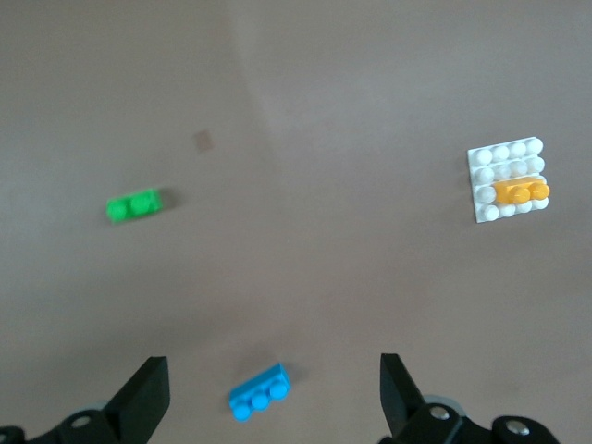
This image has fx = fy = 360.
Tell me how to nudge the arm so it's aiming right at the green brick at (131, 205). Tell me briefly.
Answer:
Move the gripper 22.0 cm left and 6.1 cm up.
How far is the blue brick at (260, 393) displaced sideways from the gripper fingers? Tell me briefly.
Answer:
About 5.0 cm left, I think.
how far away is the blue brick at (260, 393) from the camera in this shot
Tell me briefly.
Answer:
Somewhere near 55.6 cm.
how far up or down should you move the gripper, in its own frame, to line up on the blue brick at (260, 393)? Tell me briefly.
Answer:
Shift 23.2 cm down to line up.
